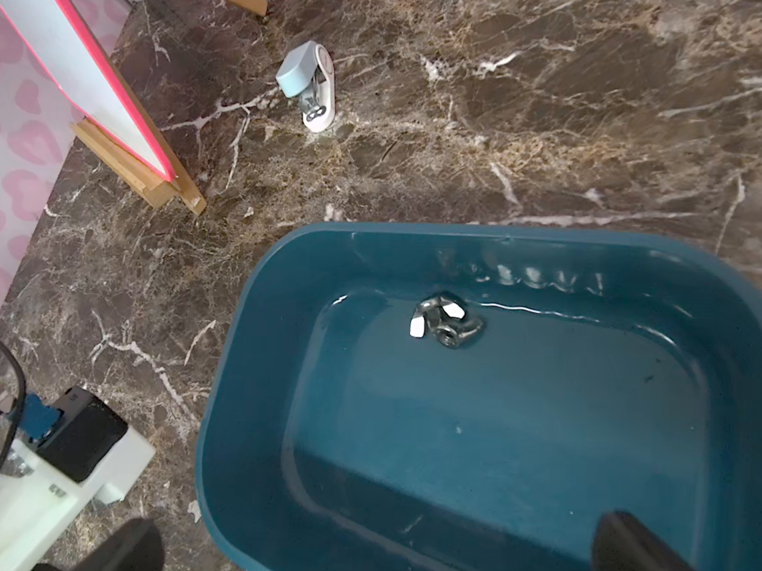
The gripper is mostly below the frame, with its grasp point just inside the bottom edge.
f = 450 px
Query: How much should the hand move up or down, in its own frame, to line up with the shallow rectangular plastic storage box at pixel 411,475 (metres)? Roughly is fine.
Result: 0.11 down
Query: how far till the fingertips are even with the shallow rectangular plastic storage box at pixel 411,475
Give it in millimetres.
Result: 117
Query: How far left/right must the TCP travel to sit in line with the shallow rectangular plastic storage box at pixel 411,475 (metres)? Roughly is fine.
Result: 0.02 right
